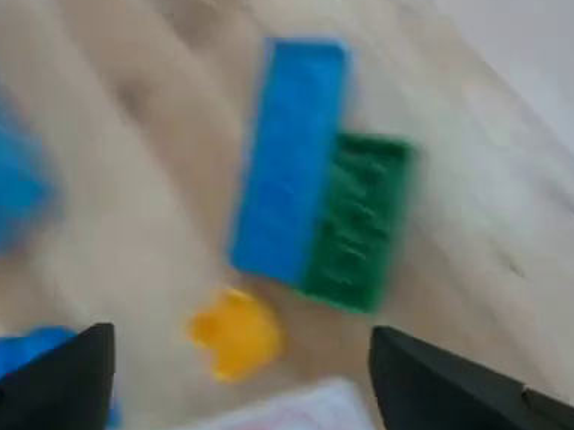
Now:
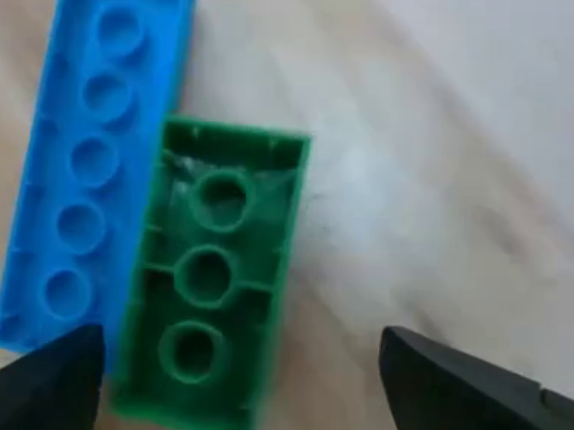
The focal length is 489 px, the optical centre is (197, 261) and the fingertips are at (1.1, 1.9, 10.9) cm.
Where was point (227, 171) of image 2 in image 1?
[366, 161]
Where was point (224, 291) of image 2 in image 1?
[365, 232]
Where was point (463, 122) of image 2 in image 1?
[535, 126]
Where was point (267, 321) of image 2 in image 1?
[387, 245]
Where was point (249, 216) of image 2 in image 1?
[382, 190]
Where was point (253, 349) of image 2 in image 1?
[377, 260]
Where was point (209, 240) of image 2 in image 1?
[355, 201]
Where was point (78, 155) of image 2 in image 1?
[277, 150]
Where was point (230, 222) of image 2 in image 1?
[369, 190]
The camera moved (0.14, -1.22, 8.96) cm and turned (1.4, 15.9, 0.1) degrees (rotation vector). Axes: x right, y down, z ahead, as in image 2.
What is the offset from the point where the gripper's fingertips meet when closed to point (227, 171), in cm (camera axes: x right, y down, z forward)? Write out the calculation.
Match in image 1: (366, 161)
Lens distortion: small, but there's too little parallax to triangulate reliably
Depth ~ 9.7 cm
Right of the camera = (x - centre x) * depth / focal length = (227 - 197) * 9.7 / 489 = 0.6 cm
Down from the camera = (y - centre y) * depth / focal length = (171 - 261) * 9.7 / 489 = -1.8 cm
From the fingertips = (right, down, depth) - fingertips = (0.6, -1.8, 9.7) - (1.1, 1.9, 10.9) = (-0.5, -3.7, -1.2) cm
Is that point where the fingertips would close? no
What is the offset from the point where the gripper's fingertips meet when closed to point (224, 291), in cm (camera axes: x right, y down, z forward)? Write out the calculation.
Match in image 1: (365, 232)
Lens distortion: small
With the camera's turn undone = (365, 232) rotated by (-1.4, -15.9, -0.1) degrees = (223, 245)
Parallax in y = 245 - 291 = -46 px
Pixels from centre = 245 - 261 = -16 px
Depth = (focal length * move down - pixels from centre * move ahead) / parallax = (489 * (-1.22) - (-16) * 8.96) / (-46) = (-596.58 - (-143.36)) / (-46) = -453.22 / (-46) = 9.9 cm
Right of the camera = (x - centre x) * depth / focal length = (224 - 197) * 9.9 / 489 = 0.5 cm
Down from the camera = (y - centre y) * depth / focal length = (291 - 261) * 9.9 / 489 = 0.6 cm
From the fingertips = (right, down, depth) - fingertips = (0.5, 0.6, 9.9) - (1.1, 1.9, 10.9) = (-0.6, -1.3, -1.0) cm
Is that point where the fingertips would close? maybe
